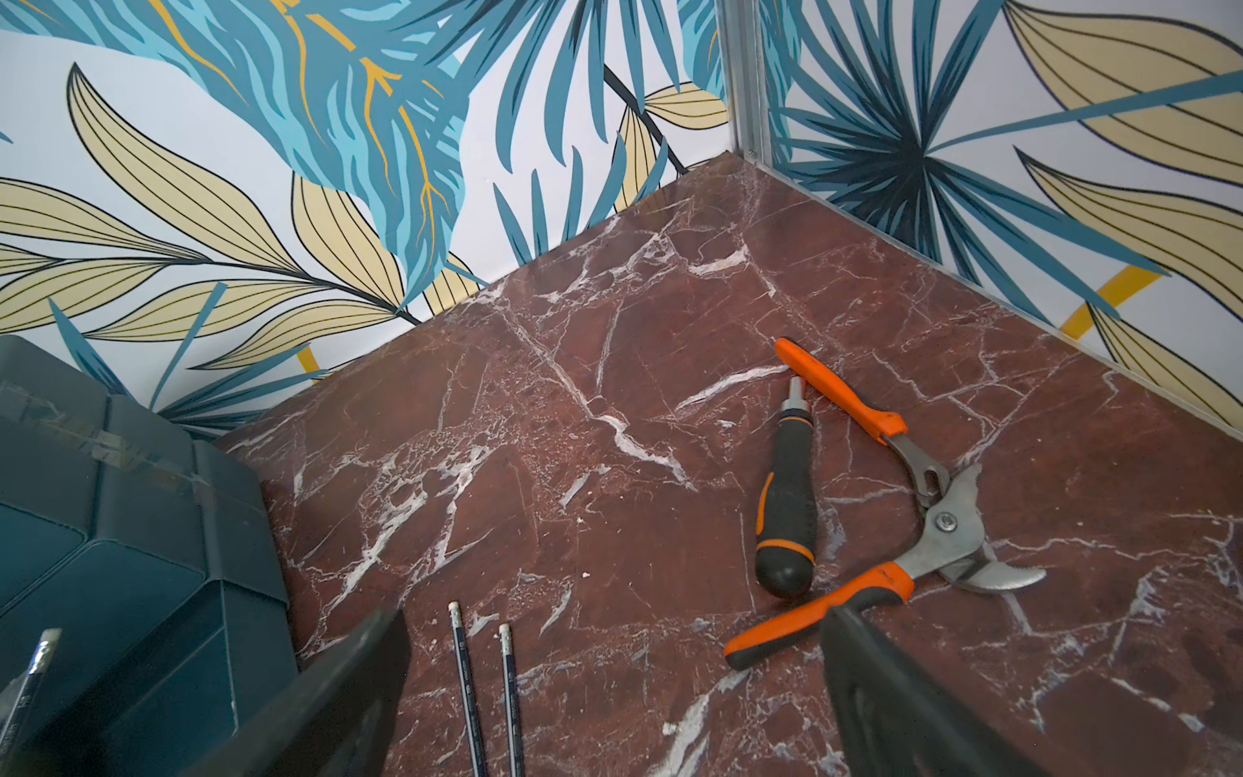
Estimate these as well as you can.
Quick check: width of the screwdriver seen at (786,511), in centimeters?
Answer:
3.0
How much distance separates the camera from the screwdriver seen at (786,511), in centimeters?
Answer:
26.5
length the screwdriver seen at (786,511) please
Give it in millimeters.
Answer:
154
